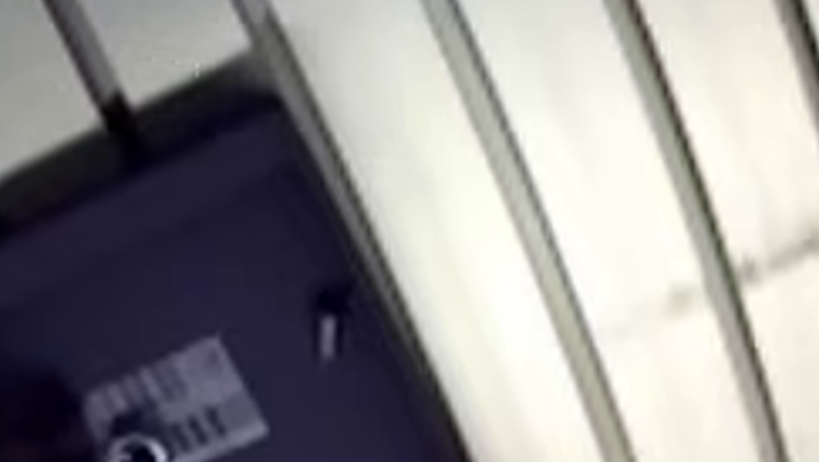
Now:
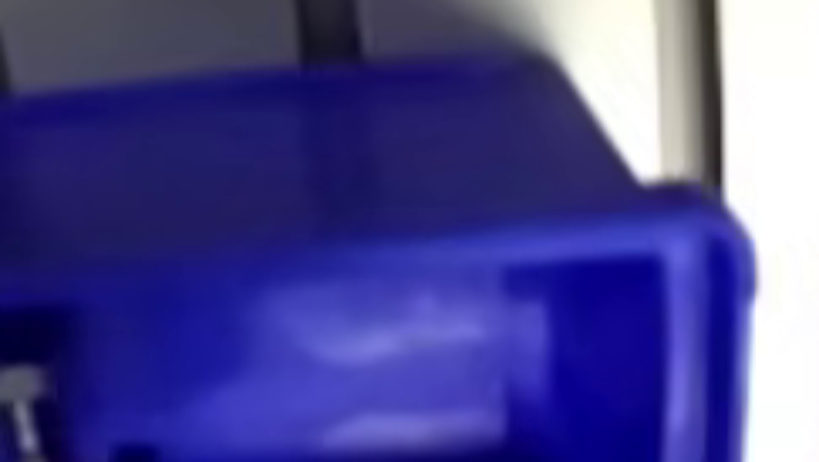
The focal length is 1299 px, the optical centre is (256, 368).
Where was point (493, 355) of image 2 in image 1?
out of view
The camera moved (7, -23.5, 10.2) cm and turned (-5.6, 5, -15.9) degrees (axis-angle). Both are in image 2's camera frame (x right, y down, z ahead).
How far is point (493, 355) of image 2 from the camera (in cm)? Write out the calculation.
Match in image 1: out of view, so can't triangulate
Depth by eye ≈ 19.0 cm
